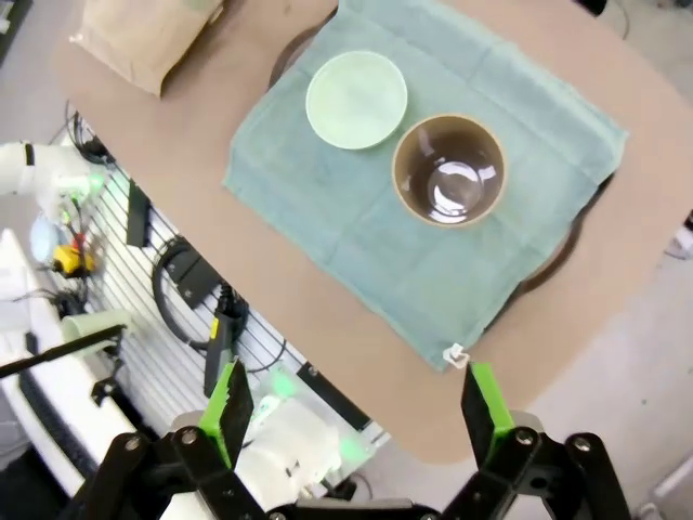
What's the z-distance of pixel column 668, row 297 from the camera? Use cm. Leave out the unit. 109.3
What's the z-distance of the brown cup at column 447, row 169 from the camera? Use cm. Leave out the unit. 41.6
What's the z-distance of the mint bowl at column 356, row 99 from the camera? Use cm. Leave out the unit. 40.2
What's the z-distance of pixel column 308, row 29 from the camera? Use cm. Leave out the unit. 42.9
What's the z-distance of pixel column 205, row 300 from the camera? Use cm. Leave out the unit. 71.5
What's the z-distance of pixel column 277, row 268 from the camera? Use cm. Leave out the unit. 51.0
